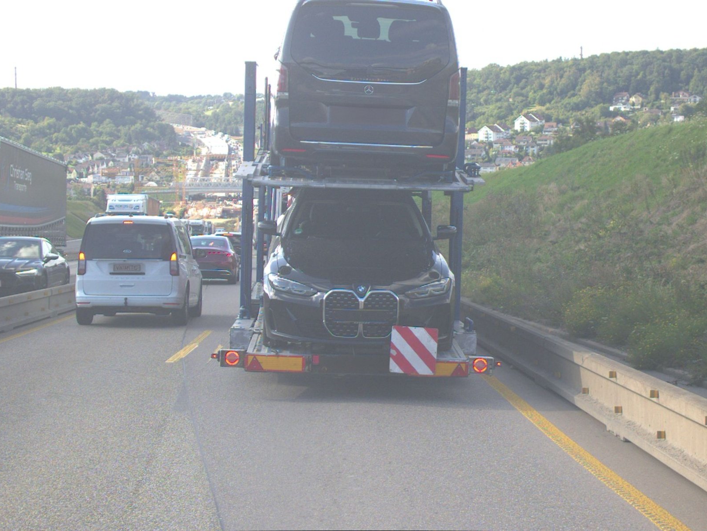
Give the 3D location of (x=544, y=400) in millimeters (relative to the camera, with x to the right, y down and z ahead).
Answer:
(1820, 1278, 14454)

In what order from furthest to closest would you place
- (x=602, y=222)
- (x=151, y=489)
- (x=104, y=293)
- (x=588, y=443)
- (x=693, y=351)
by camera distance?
(x=602, y=222) → (x=104, y=293) → (x=693, y=351) → (x=588, y=443) → (x=151, y=489)

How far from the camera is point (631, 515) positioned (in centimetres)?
845

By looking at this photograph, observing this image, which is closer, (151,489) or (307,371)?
(151,489)

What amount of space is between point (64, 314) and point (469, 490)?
18.4 m

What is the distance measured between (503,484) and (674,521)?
4.75 feet

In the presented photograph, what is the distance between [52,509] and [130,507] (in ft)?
1.46

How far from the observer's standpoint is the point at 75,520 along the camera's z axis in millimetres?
8239

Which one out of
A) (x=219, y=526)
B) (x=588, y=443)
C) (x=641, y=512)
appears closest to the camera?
(x=219, y=526)

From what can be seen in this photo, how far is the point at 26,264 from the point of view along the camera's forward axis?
31.5 meters

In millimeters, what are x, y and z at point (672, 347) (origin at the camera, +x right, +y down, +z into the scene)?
(3706, 940, 17576)

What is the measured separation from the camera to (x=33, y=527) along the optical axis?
8.07m

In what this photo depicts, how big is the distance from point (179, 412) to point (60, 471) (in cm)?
325

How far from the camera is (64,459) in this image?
1045cm

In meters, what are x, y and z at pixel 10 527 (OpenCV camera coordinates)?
(-1.82, 1.38, 8.03)

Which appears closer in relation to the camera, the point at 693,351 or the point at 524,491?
the point at 524,491

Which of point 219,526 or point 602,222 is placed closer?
point 219,526

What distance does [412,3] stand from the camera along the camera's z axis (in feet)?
45.1

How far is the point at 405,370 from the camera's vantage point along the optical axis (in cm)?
1334

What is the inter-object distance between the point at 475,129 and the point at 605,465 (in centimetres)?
471

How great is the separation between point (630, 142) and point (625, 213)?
780 inches

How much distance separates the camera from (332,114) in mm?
14158

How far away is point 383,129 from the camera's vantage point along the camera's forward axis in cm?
1416
